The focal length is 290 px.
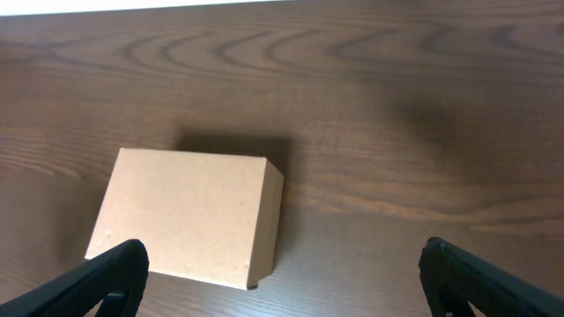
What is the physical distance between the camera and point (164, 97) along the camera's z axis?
1.616 ft

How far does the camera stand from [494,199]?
1.118 feet

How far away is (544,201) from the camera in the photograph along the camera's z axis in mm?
329

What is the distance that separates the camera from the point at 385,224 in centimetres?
36.0

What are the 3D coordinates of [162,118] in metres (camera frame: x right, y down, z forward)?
(-0.197, -0.066, 0.482)

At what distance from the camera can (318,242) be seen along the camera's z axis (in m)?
0.372

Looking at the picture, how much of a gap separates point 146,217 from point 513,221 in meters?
0.422

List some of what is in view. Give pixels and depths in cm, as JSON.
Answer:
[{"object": "container", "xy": [186, 216], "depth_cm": 31.0}]

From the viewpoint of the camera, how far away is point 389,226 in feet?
1.176

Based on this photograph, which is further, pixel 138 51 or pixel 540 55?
pixel 138 51

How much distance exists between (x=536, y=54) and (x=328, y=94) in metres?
0.276

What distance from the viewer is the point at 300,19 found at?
474 millimetres

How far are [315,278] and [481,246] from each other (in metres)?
0.199

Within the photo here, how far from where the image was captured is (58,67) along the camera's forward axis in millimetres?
573

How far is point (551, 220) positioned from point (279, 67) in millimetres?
400

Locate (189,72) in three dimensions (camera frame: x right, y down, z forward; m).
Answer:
(-0.157, -0.147, 0.495)

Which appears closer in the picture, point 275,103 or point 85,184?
point 275,103

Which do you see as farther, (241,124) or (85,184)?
(85,184)
